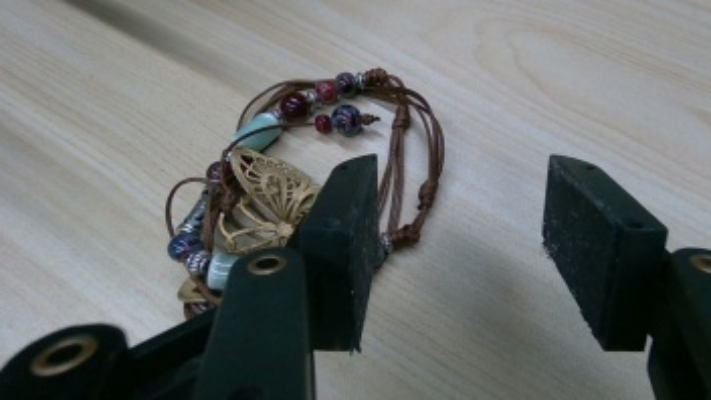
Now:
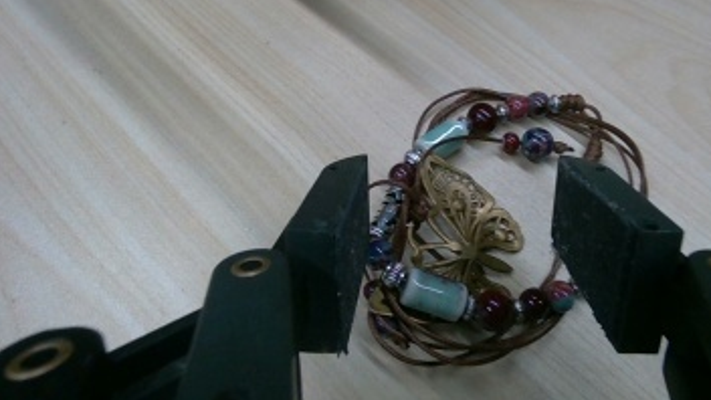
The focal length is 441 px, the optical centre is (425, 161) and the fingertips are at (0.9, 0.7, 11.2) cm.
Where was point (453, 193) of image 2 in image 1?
[267, 179]
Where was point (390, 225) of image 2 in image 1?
[201, 219]
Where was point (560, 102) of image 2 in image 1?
[364, 78]
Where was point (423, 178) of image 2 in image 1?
[234, 171]
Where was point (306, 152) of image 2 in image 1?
[132, 170]
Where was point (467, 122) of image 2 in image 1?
[278, 112]
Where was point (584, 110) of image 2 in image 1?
[389, 81]
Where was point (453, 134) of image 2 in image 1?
[259, 126]
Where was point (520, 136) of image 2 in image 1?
[329, 116]
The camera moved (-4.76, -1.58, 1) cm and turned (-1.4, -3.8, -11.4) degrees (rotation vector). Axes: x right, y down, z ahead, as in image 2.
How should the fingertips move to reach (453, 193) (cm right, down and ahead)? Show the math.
Same point in image 1: (267, 179)
Lens distortion: small
Without the rotation = (267, 179) rotated by (1.4, 3.8, 11.4) degrees = (300, 140)
Parallax in x = 300 - 453 = -153 px
Pixels from centre = 300 - 425 = -125 px
Depth = (focal length × move right - pixels from centre × move ahead) / parallax = (441 × (-4.76) - (-125) × 1) / (-153) = (-2099.16 - (-125)) / (-153) = -1974.16 / (-153) = 12.9 cm
Right of the camera = (x - centre x) × depth / focal length = (453 - 425) × 12.9 / 441 = 0.8 cm
Down from the camera = (y - centre y) × depth / focal length = (193 - 161) × 12.9 / 441 = 0.9 cm
Offset = (right, down, depth) - fingertips = (0.8, 0.9, 12.9) - (0.9, 0.7, 11.2) = (-0.1, 0.2, 1.7) cm
Would the fingertips close on that exact spot? maybe
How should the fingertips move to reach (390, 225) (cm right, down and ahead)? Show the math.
Same point in image 1: (201, 219)
Lens distortion: small
Without the rotation = (201, 219) rotated by (1.4, 3.8, 11.4) degrees = (231, 165)
Parallax in x = 231 - 390 = -159 px
Pixels from centre = 231 - 425 = -194 px
Depth = (focal length × move right - pixels from centre × move ahead) / parallax = (441 × (-4.76) - (-194) × 1) / (-159) = (-2099.16 - (-194)) / (-159) = -1905.16 / (-159) = 12.0 cm
Right of the camera = (x - centre x) × depth / focal length = (390 - 425) × 12.0 / 441 = -1.0 cm
Down from the camera = (y - centre y) × depth / focal length = (225 - 161) × 12.0 / 441 = 1.7 cm
Offset = (right, down, depth) - fingertips = (-1.0, 1.7, 12.0) - (0.9, 0.7, 11.2) = (-1.9, 1.0, 0.8) cm
Would the fingertips close on that exact spot? maybe
